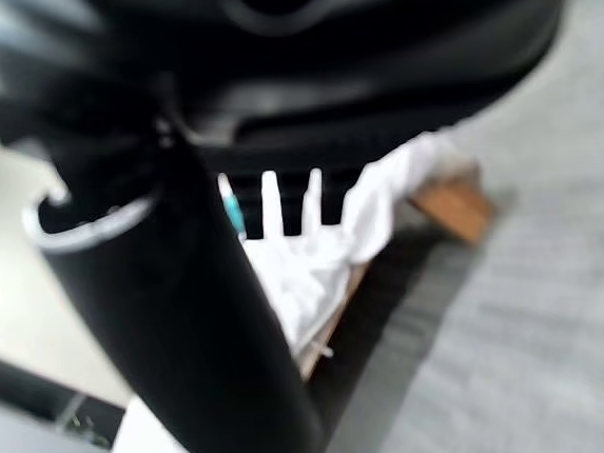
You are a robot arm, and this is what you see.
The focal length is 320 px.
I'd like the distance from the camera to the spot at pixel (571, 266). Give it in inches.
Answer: 28.9
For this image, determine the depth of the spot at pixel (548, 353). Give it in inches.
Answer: 26.9
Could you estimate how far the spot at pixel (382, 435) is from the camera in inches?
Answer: 38.1
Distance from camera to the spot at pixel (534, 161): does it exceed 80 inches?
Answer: No
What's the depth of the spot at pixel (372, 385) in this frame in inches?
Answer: 43.8
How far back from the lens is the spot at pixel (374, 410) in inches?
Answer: 41.3
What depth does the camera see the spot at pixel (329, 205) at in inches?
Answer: 6.4
